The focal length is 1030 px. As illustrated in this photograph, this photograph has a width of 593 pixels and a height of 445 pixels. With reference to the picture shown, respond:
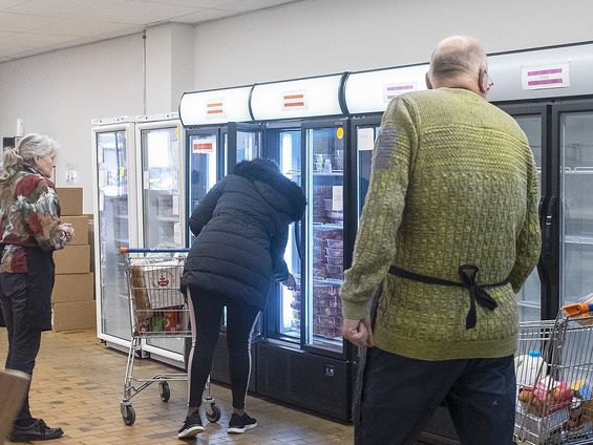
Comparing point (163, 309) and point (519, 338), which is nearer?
point (519, 338)

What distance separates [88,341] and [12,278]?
393cm

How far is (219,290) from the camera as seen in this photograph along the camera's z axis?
19.1 feet

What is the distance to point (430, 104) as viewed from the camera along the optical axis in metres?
3.07

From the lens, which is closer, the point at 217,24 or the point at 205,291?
the point at 205,291

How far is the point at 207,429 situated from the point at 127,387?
602 mm

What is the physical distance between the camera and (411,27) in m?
6.89

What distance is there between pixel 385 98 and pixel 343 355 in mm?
1601

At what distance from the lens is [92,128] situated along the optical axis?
969cm

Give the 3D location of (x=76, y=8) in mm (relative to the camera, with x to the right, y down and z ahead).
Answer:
(-1812, -1771, 8887)

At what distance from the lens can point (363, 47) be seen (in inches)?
289

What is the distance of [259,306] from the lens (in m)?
6.00

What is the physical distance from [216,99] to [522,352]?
4015mm

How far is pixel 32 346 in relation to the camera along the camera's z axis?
19.8ft

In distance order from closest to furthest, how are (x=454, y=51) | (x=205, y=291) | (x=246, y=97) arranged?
(x=454, y=51) → (x=205, y=291) → (x=246, y=97)

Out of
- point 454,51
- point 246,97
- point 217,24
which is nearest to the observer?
point 454,51

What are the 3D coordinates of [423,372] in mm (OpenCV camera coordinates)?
(375, 442, 3015)

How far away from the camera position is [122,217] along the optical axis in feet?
30.9

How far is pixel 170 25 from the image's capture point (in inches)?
371

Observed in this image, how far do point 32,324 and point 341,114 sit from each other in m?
2.17

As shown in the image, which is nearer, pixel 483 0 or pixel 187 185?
pixel 483 0

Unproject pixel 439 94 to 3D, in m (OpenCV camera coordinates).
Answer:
(0.43, -0.38, 3.09)

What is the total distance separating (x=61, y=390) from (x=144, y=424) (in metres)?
1.28
